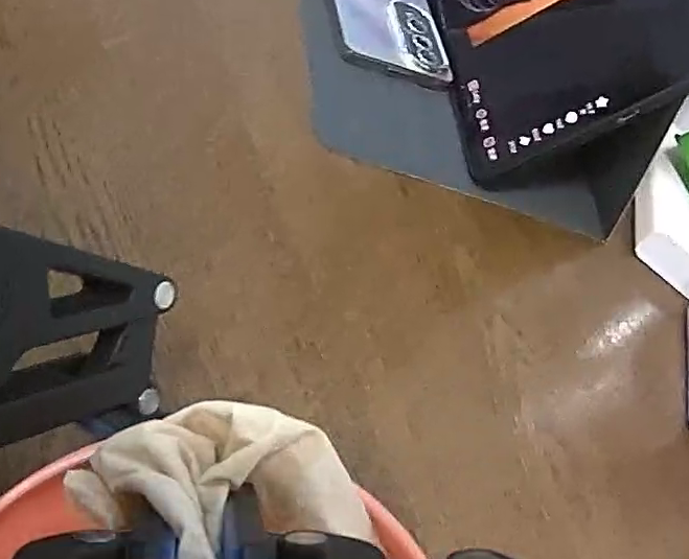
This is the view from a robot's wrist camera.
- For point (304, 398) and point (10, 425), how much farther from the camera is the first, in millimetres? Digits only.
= 157
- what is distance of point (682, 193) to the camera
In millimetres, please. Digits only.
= 533
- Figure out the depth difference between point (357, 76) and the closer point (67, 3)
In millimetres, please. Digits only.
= 76
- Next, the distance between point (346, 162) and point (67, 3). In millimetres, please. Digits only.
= 170
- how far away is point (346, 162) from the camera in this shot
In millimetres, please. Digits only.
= 409
